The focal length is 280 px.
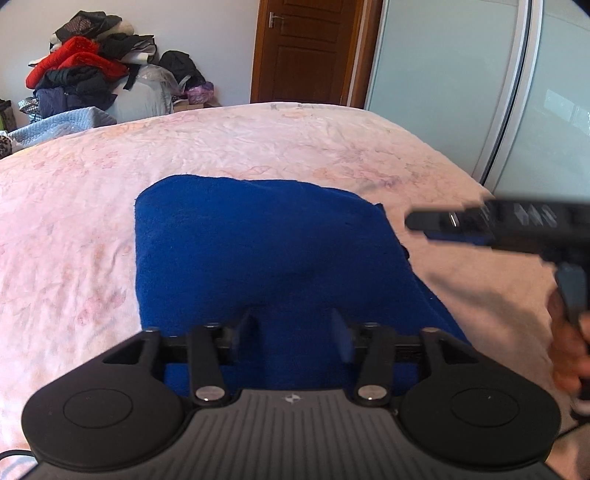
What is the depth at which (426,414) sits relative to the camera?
0.049m

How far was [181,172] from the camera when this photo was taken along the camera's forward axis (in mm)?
356

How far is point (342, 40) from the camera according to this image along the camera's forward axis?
2.021 m

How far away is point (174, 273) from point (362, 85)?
1.461 m

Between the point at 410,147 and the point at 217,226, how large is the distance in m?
0.474

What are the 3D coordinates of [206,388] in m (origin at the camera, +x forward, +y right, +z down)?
(0.060, -0.021, 0.037)

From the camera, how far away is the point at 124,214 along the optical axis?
275 millimetres

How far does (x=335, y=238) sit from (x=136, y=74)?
197.7 centimetres

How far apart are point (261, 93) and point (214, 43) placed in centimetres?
64.4

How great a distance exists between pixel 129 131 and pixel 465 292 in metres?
0.640

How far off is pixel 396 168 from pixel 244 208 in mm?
310

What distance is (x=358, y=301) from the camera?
0.171m

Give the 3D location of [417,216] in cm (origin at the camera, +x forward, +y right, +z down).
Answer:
(18.9, 9.5, -2.0)

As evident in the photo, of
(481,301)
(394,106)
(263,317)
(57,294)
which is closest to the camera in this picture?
(263,317)

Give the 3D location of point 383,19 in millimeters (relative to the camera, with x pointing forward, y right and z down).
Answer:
(968, 460, -1110)

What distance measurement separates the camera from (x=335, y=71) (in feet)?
7.320

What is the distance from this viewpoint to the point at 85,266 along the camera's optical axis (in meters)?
0.213

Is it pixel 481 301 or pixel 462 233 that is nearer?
pixel 462 233

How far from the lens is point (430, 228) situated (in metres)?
0.182

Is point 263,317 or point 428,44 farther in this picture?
point 428,44

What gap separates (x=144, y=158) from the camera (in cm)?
38.3

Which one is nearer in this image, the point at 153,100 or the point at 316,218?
the point at 316,218

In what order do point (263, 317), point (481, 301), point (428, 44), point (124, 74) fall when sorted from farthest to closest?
point (124, 74)
point (428, 44)
point (481, 301)
point (263, 317)
